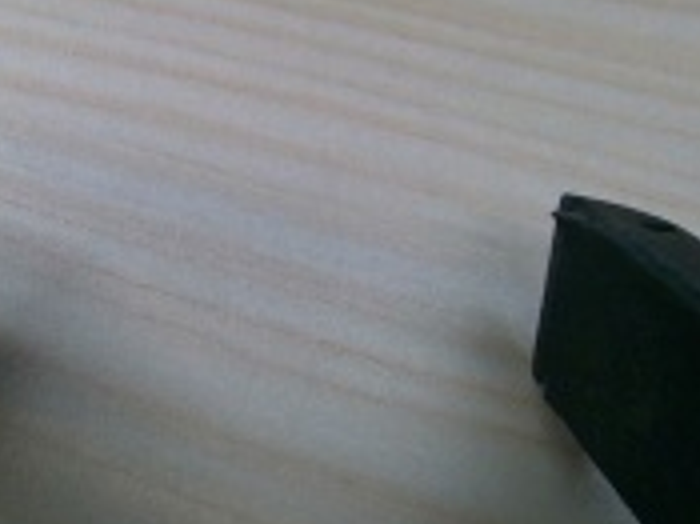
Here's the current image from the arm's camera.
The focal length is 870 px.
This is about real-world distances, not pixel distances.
The straight-line distance between the point at (258, 438) and the point at (370, 314) is 21 millimeters.
Along the camera's viewing axis, the point at (370, 314) is 112 millimeters out.
The point at (494, 38) is farther from the camera than the point at (258, 438) by 32 millimeters.
